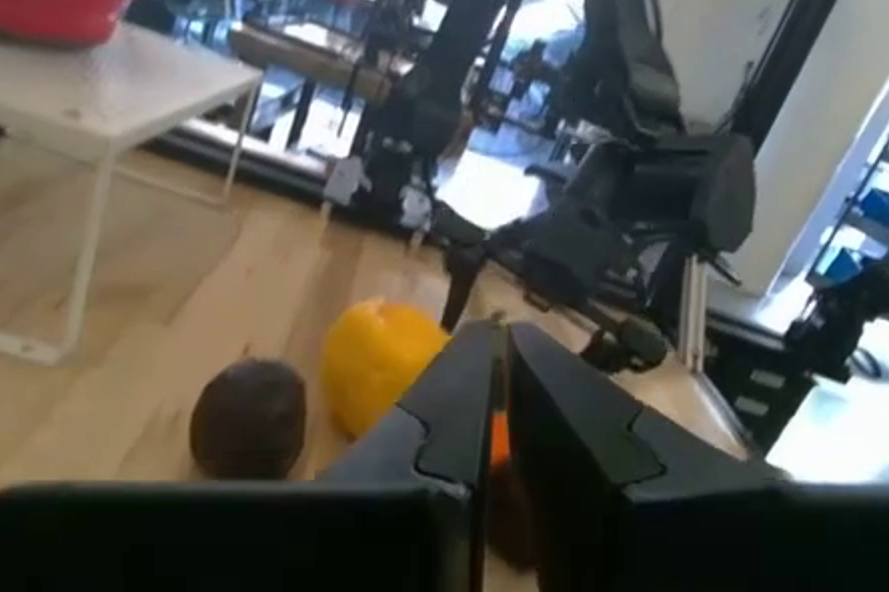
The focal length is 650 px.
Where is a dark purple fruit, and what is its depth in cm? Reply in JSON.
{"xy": [249, 411], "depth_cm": 30.2}
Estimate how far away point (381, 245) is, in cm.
70.1
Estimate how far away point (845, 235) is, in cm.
400.4
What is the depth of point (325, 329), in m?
0.494
